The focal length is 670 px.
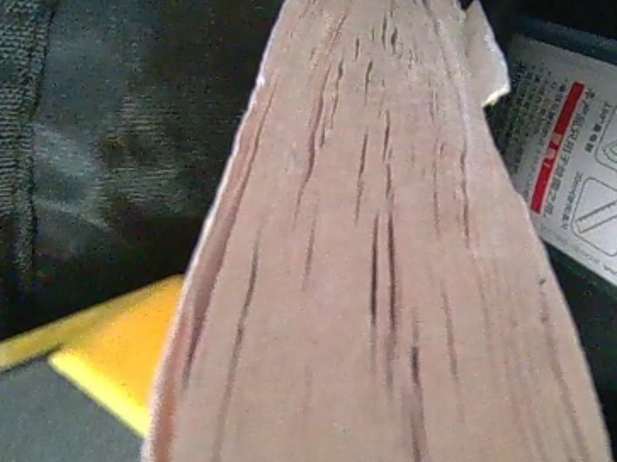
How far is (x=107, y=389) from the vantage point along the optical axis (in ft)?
0.430

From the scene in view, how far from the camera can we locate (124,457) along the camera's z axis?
136mm

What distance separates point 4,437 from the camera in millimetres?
136

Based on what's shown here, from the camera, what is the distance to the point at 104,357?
0.133 m

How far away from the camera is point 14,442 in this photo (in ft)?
0.446

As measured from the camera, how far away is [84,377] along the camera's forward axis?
0.132 m

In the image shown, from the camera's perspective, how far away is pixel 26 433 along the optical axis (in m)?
0.135
